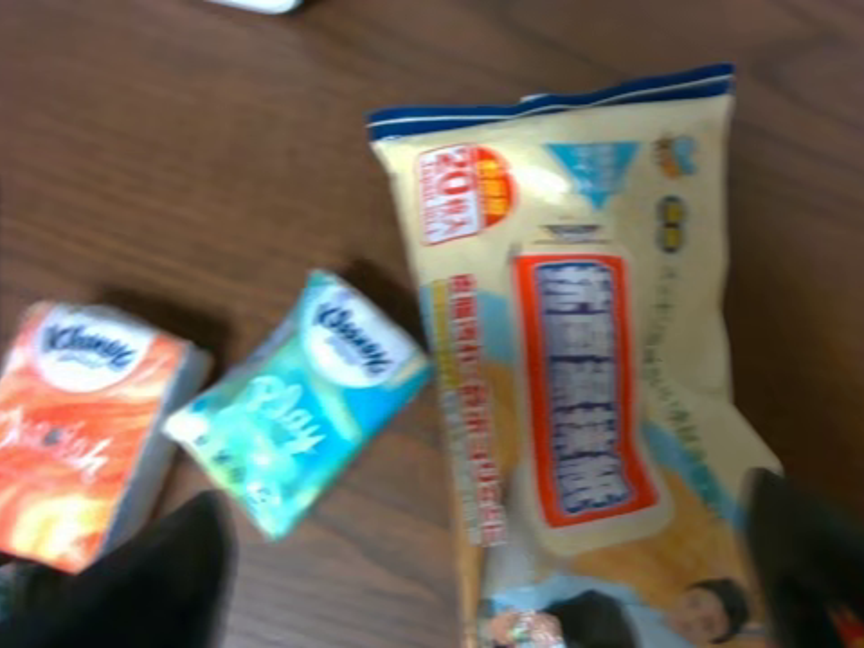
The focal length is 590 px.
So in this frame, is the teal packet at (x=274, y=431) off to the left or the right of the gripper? left
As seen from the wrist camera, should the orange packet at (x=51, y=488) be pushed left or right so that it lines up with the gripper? right
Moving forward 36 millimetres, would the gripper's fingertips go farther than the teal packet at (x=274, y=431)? no
